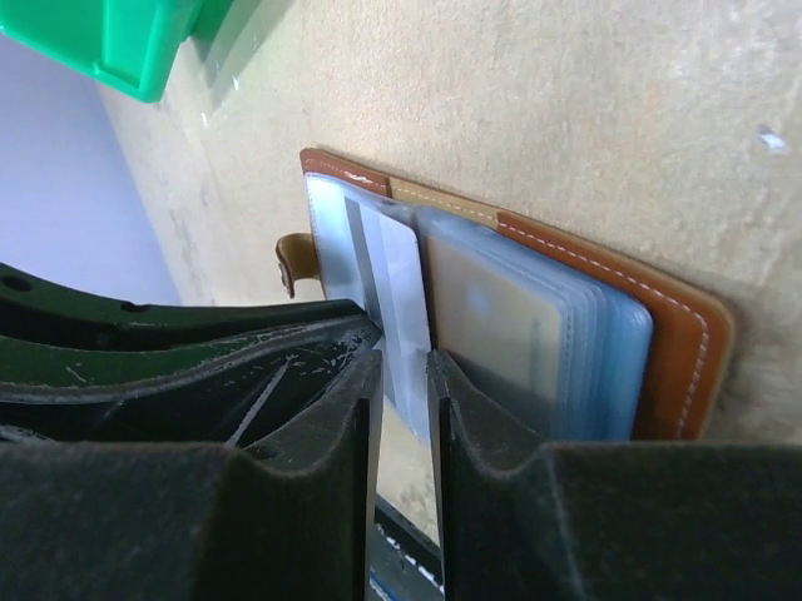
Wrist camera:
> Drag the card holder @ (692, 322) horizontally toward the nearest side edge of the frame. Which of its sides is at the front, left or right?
right
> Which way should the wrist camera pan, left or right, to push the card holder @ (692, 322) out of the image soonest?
left
